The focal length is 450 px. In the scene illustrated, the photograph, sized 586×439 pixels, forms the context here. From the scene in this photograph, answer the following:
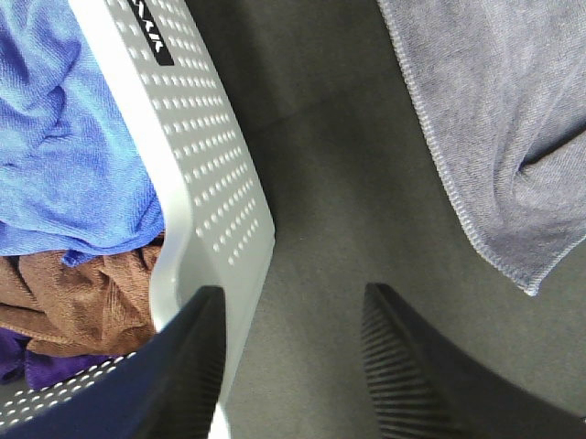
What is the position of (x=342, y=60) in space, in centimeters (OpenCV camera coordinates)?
(3.3, -8.8, 28.7)

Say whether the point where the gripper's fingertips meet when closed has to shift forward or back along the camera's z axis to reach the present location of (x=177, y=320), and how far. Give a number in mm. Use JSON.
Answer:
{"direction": "back", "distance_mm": 25}

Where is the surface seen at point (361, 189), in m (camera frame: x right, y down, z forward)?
(0.047, -0.007, 0.305)

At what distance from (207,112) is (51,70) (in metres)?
0.088

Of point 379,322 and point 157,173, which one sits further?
point 157,173

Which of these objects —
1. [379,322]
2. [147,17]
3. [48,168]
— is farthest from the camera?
[48,168]

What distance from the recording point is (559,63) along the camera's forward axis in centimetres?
27.2

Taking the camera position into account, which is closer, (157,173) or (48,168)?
(157,173)

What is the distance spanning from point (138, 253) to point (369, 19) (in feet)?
0.654

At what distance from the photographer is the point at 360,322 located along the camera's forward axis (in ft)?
1.073

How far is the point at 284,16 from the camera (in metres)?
0.285

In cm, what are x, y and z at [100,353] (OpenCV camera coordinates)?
(-11.6, 9.4, 27.7)

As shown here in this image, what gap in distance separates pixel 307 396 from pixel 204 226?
0.233m

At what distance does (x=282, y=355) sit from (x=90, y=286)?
148mm

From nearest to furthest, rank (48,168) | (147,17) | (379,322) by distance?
(379,322) → (147,17) → (48,168)

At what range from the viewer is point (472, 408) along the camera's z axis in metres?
0.066

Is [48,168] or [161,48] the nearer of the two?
[161,48]

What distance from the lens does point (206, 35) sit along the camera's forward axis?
29.3 cm

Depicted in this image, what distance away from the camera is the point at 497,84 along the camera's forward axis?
10.97 inches

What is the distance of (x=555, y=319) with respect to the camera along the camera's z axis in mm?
310

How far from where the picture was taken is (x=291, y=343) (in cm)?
33.8

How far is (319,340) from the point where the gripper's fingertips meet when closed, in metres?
0.227

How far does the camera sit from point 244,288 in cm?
20.3

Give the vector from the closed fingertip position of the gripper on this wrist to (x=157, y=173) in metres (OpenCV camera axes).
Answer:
(-0.044, -0.040, 0.030)

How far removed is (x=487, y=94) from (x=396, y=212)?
0.092 m

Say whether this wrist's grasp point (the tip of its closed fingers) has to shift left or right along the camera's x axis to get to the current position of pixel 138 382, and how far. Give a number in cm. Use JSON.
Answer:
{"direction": "left", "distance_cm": 2.5}

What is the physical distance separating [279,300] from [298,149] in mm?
112
